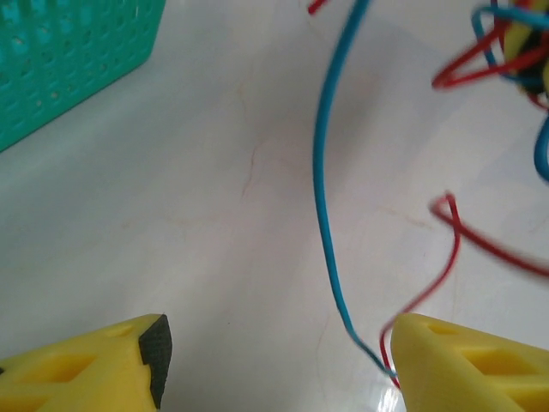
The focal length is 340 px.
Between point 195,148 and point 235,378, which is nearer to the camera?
point 235,378

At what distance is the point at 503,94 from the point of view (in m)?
0.311

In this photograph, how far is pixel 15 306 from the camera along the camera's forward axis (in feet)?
0.441

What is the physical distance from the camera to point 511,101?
308 mm

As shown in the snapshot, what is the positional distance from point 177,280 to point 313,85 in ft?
0.574

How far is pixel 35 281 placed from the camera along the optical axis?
14.1 cm

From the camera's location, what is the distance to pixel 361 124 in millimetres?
242

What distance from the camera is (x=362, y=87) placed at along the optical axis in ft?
0.874

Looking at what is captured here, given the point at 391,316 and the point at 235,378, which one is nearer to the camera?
the point at 235,378

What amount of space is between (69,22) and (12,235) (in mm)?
96

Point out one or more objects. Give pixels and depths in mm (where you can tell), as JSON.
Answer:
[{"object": "teal basket", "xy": [68, 60], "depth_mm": 159}, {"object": "blue cable", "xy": [319, 172]}, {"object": "red cable", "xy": [452, 258]}]

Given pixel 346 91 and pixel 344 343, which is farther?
pixel 346 91

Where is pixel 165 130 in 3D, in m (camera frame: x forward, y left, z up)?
(0.199, 0.065, 0.044)

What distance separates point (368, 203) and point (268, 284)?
3.26 inches

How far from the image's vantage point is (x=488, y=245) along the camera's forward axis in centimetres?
20.5

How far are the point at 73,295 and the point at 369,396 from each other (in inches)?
5.32

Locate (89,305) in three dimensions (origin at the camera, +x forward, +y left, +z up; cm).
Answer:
(14.1, 7.8, -4.2)

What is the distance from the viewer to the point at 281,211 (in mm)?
188
